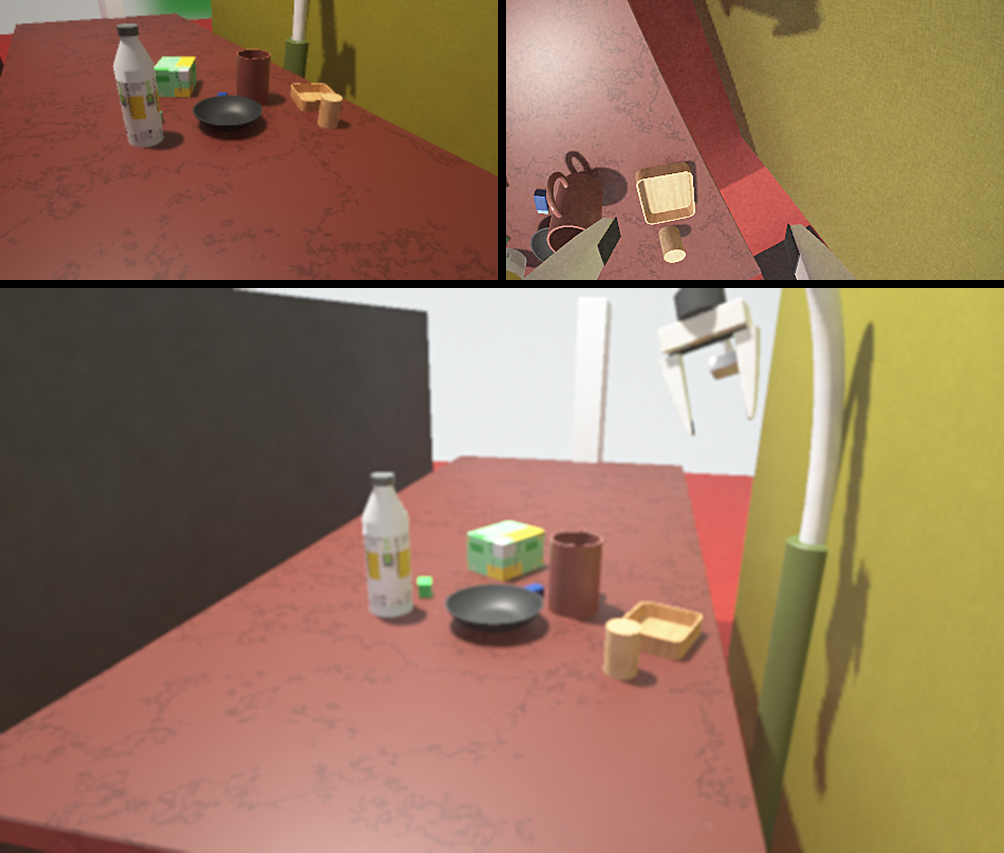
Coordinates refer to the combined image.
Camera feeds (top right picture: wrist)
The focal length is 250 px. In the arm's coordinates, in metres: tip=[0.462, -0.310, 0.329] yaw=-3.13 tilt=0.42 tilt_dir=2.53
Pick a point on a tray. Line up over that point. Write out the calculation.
Tray: at (666, 192)
Where the gripper would land: (651, 77)
Gap right in the picture ≈ 0.000 m
Gap up in the picture ≈ -0.192 m
Picture right, in the arm's axes = (cos(yaw), sin(yaw)) = (cos(-3.13), sin(-3.13)) = (-1.000, -0.012)
Picture up, in the arm's axes = (-sin(yaw), cos(yaw)) = (0.012, -1.000)
Move = gap right × picture right + gap up × picture up = 0.000 × (-1.000, -0.012) + (-0.192) × (0.012, -1.000) = (-0.002, 0.192) m
Target = tip + move = (0.462, -0.310) + (-0.002, 0.192) = (0.460, -0.118) m
Length of the move = √((-0.002)² + 0.192²) = 0.192 m
Already lined up (within 0.02 m)? 0.192 ≥ 0.02, so no
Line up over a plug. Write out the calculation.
Plug: at (541, 201)
Where the gripper would land: (651, 77)
Gap right in the picture ≈ -0.204 m
Gap up in the picture ≈ -0.155 m
Picture right, in the arm's axes = (cos(yaw), sin(yaw)) = (cos(-3.13), sin(-3.13)) = (-1.000, -0.012)
Picture up, in the arm's axes = (-sin(yaw), cos(yaw)) = (0.012, -1.000)
Move = gap right × picture right + gap up × picture up = -0.204 × (-1.000, -0.012) + (-0.155) × (0.012, -1.000) = (0.202, 0.157) m
Target = tip + move = (0.462, -0.310) + (0.202, 0.157) = (0.664, -0.153) m
Length of the move = √(0.202² + 0.157²) = 0.256 m
Already lined up (within 0.02 m)? 0.256 ≥ 0.02, so no
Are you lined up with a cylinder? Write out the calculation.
Cylinder: at (671, 244)
Where the gripper would land: (651, 77)
Gap right in the picture ≈ -0.009 m (measured in the arm's xy plane; from this camera angle, the point appears right of the landing spot)
Gap up in the picture ≈ -0.276 m
Picture right, in the arm's axes = (cos(yaw), sin(yaw)) = (cos(-3.13), sin(-3.13)) = (-1.000, -0.012)
Picture up, in the arm's axes = (-sin(yaw), cos(yaw)) = (0.012, -1.000)
Move = gap right × picture right + gap up × picture up = -0.009 × (-1.000, -0.012) + (-0.276) × (0.012, -1.000) = (0.006, 0.276) m
Target = tip + move = (0.462, -0.310) + (0.006, 0.276) = (0.468, -0.034) m
Length of the move = √(0.006² + 0.276²) = 0.276 m
Lined up (within 0.02 m)? 0.276 ≥ 0.02, so no
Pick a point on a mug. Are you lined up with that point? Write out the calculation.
Mug: at (572, 206)
Where the gripper would land: (651, 77)
Gap right in the picture ≈ -0.128 m
Gap up in the picture ≈ -0.127 m
Picture right, in the arm's axes = (cos(yaw), sin(yaw)) = (cos(-3.13), sin(-3.13)) = (-1.000, -0.012)
Picture up, in the arm's axes = (-sin(yaw), cos(yaw)) = (0.012, -1.000)
Move = gap right × picture right + gap up × picture up = -0.128 × (-1.000, -0.012) + (-0.127) × (0.012, -1.000) = (0.126, 0.129) m
Target = tip + move = (0.462, -0.310) + (0.126, 0.129) = (0.588, -0.181) m
Length of the move = √(0.126² + 0.129²) = 0.180 m
Lined up (within 0.02 m)? 0.180 ≥ 0.02, so no
